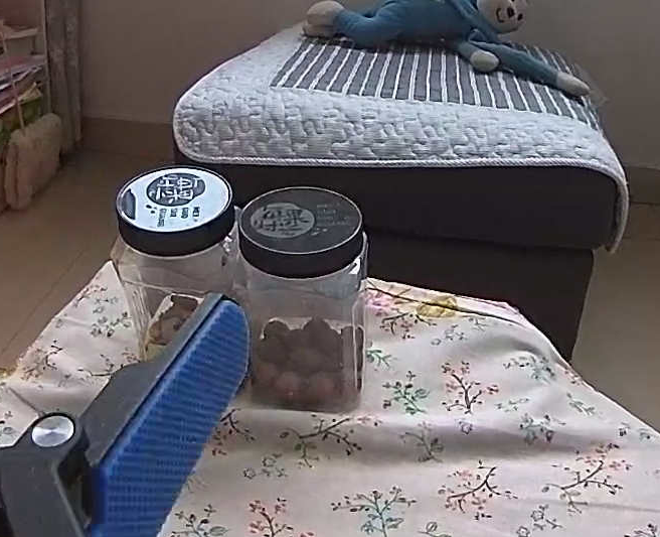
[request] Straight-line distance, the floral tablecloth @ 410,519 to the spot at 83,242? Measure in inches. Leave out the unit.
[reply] 37.5
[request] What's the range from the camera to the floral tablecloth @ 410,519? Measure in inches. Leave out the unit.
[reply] 16.4
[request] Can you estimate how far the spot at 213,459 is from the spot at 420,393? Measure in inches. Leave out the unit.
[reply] 7.0
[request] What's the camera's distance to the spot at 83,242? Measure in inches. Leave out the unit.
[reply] 46.2
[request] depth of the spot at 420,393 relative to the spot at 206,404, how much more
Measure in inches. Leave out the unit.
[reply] 15.9
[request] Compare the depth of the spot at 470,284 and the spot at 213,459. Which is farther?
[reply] spot at 470,284
